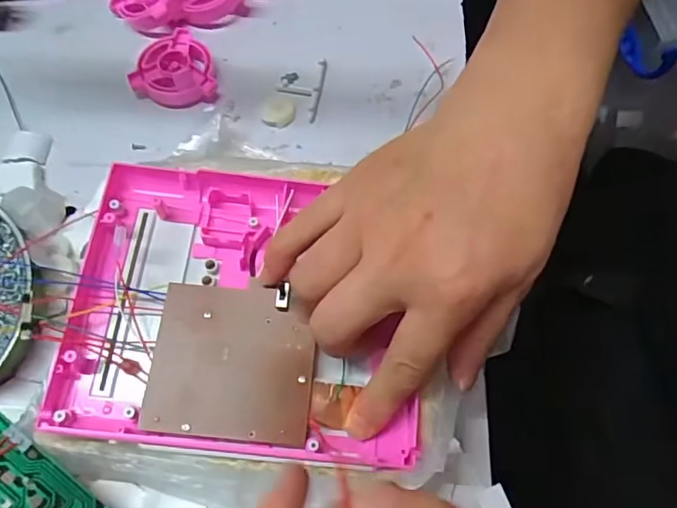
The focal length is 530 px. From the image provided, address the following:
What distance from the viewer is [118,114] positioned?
1.127ft

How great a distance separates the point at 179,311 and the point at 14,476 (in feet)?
0.317

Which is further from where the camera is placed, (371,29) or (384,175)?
(371,29)

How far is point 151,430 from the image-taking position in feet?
0.748

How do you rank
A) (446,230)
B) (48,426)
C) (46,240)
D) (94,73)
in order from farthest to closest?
(94,73) → (46,240) → (48,426) → (446,230)

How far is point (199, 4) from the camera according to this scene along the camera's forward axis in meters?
0.366

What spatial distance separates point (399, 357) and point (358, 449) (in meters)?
0.053

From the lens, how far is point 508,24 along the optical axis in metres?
0.230

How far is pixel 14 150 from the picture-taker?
324 mm

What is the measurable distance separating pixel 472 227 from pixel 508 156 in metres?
0.031

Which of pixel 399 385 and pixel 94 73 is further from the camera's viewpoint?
pixel 94 73

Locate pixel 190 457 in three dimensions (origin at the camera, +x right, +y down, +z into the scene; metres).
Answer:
(-0.063, 0.087, 0.227)

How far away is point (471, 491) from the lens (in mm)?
257

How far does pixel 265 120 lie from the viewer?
34.5 cm

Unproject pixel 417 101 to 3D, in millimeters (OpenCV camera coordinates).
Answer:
(53, -102, 353)

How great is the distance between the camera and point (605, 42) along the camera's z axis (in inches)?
8.52

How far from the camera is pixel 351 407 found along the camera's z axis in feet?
0.791

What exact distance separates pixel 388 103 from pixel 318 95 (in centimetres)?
4.7

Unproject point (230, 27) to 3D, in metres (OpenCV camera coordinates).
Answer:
(-0.077, -0.161, 0.375)

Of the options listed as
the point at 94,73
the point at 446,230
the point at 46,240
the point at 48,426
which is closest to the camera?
the point at 446,230

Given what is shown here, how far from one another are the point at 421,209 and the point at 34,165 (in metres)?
0.251

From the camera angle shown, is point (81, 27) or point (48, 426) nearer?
point (48, 426)

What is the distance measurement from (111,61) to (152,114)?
5.5 cm
